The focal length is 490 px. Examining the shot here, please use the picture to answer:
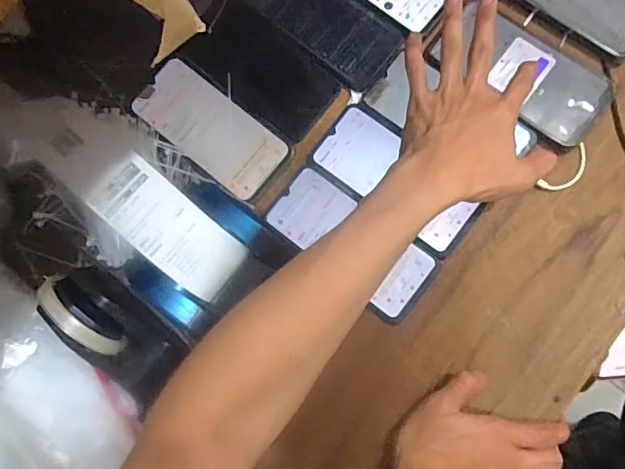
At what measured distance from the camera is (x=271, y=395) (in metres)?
0.27

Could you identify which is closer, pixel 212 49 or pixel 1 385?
pixel 1 385

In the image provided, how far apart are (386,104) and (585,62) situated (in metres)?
0.19

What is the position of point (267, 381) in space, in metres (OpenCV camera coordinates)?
(-0.025, 0.081, 0.268)

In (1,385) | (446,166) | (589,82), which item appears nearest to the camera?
(446,166)

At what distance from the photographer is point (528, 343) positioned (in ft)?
1.49

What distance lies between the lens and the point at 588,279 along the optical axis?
468 millimetres

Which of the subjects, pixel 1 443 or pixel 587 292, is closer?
pixel 1 443

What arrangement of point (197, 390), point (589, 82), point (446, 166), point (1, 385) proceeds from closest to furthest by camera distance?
point (197, 390)
point (446, 166)
point (1, 385)
point (589, 82)

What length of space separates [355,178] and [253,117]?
11.9 cm

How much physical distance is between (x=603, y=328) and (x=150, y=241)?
406 mm

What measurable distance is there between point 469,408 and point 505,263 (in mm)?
137

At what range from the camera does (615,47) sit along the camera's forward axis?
0.49 meters

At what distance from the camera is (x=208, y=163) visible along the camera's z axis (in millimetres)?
479

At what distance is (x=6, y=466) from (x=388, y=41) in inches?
20.40

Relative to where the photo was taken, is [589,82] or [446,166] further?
[589,82]

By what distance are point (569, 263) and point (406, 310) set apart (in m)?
0.16

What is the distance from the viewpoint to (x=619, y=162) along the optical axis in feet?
1.57

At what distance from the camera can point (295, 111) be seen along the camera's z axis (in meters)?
0.49

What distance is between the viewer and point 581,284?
1.531ft

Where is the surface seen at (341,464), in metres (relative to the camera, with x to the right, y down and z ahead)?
(0.026, 0.208, 0.443)

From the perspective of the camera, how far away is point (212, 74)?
490 millimetres

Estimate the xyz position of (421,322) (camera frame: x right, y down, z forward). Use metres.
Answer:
(0.101, 0.082, 0.461)
